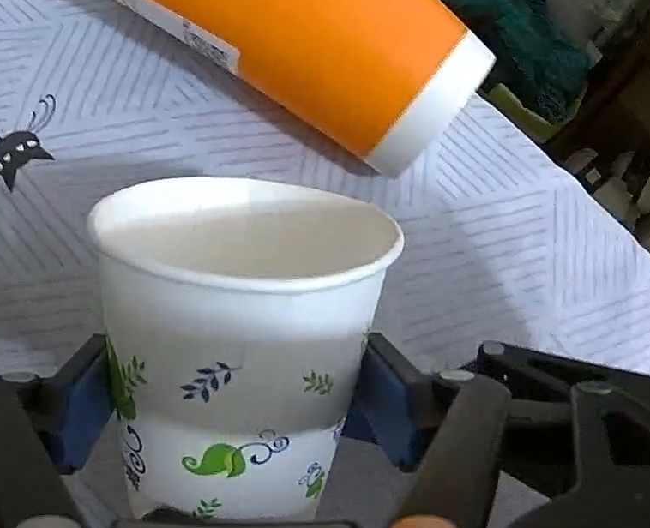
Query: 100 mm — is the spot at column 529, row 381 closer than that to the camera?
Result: No
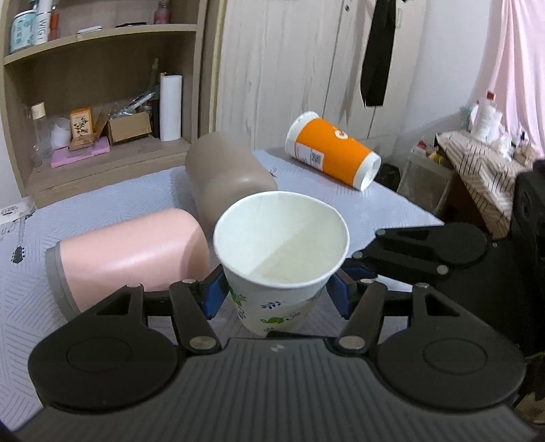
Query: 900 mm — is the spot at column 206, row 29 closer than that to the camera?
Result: Yes
